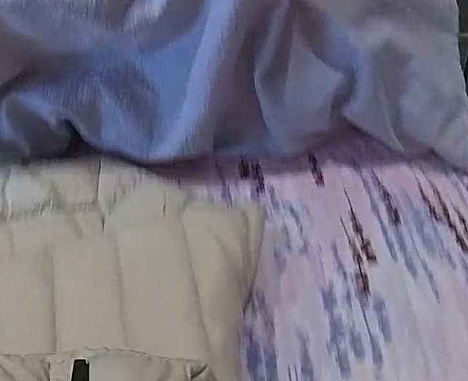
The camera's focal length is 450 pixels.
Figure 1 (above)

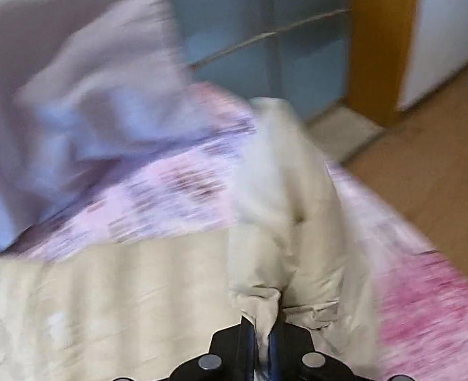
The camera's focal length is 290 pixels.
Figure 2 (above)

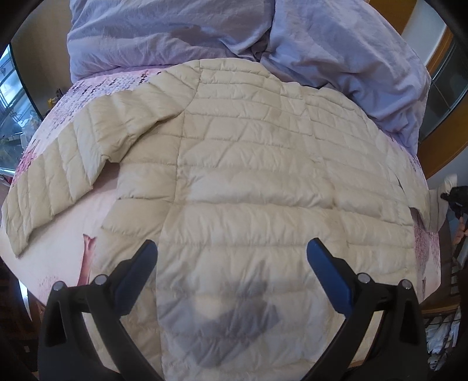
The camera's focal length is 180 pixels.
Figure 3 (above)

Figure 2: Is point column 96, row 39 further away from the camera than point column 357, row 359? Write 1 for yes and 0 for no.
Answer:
1
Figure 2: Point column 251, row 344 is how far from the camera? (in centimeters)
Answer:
approx. 8.7 cm
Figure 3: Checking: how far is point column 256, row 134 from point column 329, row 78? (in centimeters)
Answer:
approx. 29.6 cm
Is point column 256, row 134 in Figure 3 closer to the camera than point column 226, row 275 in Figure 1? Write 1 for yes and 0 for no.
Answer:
1
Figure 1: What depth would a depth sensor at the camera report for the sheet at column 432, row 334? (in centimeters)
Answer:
approx. 27.4 cm
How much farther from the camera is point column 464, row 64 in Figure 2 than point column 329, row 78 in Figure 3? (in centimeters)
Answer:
121.9 cm
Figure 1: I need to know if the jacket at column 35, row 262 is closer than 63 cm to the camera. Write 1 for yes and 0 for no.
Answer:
1
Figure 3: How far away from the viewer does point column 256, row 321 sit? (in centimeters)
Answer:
approx. 13.7 cm
